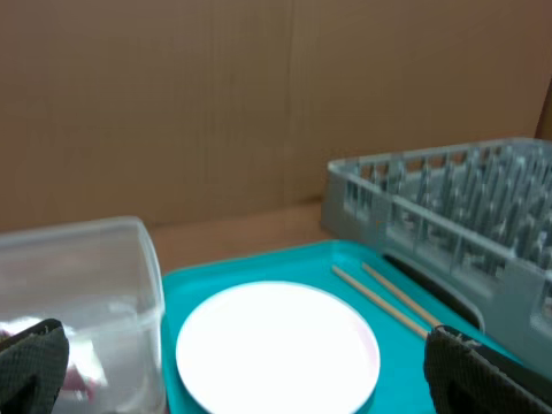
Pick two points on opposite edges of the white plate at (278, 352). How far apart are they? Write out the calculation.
True size ≈ 18.7 cm
Opposite edges: (176, 347), (377, 347)
Size in pixels = 377 - 176 = 201 px
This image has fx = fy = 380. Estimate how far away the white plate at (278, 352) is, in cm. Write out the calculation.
Distance from the camera = focal length · true size / size in pixels = 380 · 18.7 / 201 = 35.4 cm
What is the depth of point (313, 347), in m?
0.37
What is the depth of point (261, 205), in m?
0.69
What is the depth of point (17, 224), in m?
0.56
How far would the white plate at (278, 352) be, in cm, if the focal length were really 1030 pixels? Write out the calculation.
Distance from the camera = focal length · true size / size in pixels = 1030 · 18.7 / 201 = 95.8 cm
